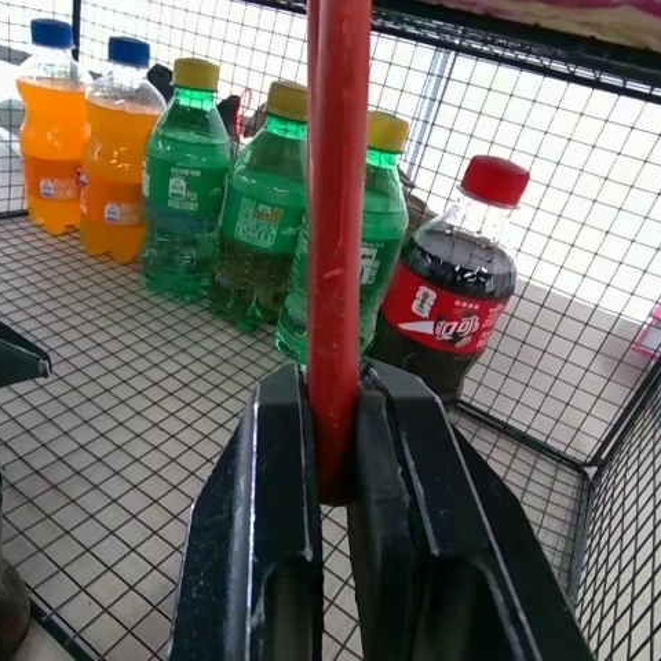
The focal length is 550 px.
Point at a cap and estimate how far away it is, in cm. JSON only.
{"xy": [493, 179], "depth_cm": 26.1}
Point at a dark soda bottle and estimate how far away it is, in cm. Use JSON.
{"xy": [453, 281], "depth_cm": 27.3}
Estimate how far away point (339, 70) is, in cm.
6.6
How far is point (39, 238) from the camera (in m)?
0.458
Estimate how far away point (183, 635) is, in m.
0.054
